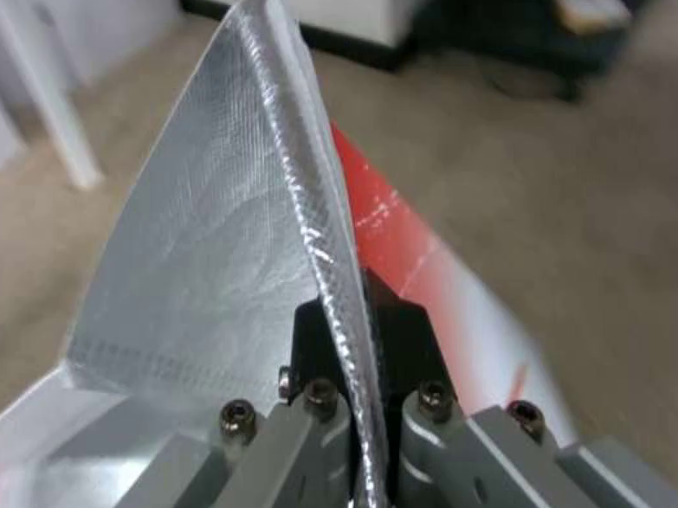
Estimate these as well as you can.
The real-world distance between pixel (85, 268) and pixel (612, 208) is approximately 36.5 inches.
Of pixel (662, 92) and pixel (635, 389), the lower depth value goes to pixel (635, 389).
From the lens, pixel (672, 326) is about 21.6 inches away.
